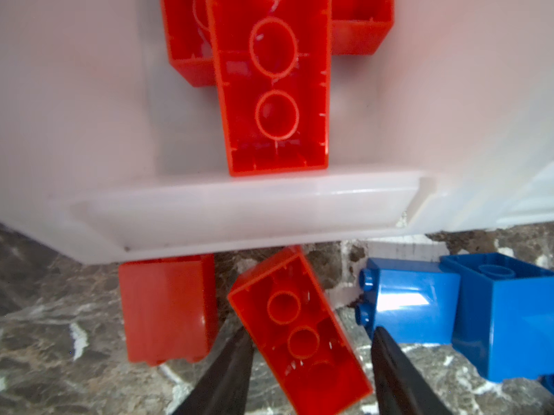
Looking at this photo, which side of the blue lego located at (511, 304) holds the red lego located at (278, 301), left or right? left
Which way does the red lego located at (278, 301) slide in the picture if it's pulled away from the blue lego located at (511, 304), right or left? left
